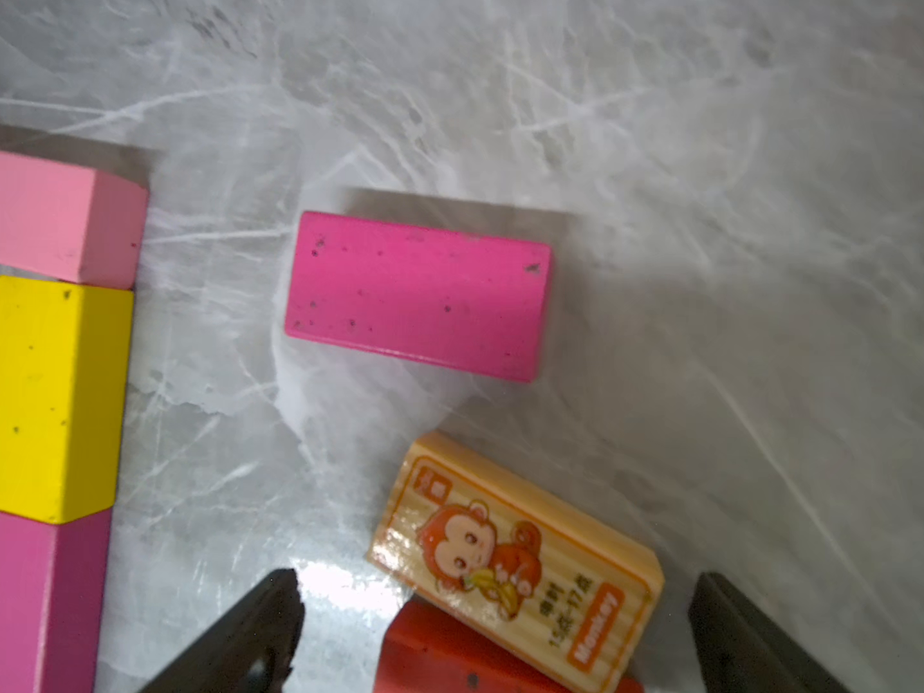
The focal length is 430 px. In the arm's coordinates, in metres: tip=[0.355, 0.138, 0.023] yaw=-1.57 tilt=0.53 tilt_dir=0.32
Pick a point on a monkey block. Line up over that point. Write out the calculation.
Monkey block: pixel (518, 565)
Spot straight below the gripper: (499, 595)
Offset right in the image ~ 0.004 m
Offset up in the image ~ 0.007 m
Image right, in the arm's axes = (cos(yaw), sin(yaw)) = (cos(-1.57), sin(-1.57)) = (0.001, -1.000)
Image up, in the arm's axes = (-sin(yaw), cos(yaw)) = (1.000, 0.001)
Move = offset right * image right + offset up * image up = 0.004 * (0.001, -1.000) + 0.007 * (1.000, 0.001) = (0.007, -0.004) m
Goal = tip + move = (0.355, 0.138) + (0.007, -0.004) = (0.362, 0.134) m
Length of the move = sqrt(0.007**2 + (-0.004)**2) = 0.008 m
Lined up before moving (within 0.02 m)? 0.008 < 0.02, so yes
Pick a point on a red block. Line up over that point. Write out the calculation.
Red block: pixel (451, 674)
Spot straight below the gripper: (499, 595)
Offset right in the image ~ -0.011 m
Offset up in the image ~ -0.018 m
Image right, in the arm's axes = (cos(yaw), sin(yaw)) = (cos(-1.57), sin(-1.57)) = (0.001, -1.000)
Image up, in the arm's axes = (-sin(yaw), cos(yaw)) = (1.000, 0.001)
Move = offset right * image right + offset up * image up = -0.011 * (0.001, -1.000) + (-0.018) * (1.000, 0.001) = (-0.018, 0.011) m
Goal = tip + move = (0.355, 0.138) + (-0.018, 0.011) = (0.337, 0.149) m
Length of the move = sqrt((-0.018)**2 + 0.011**2) = 0.021 m
Lined up before moving (within 0.02 m)? 0.021 >= 0.02, so no
